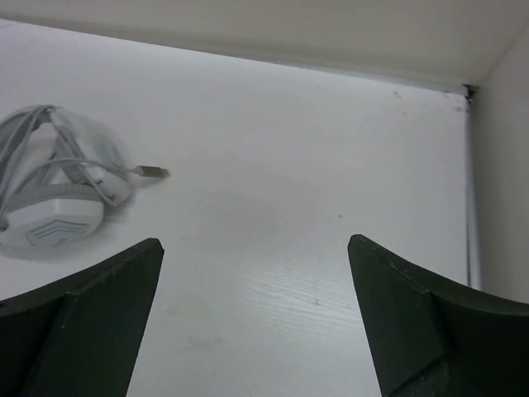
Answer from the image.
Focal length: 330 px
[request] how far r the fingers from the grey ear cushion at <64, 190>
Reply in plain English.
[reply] Roughly 317 mm.
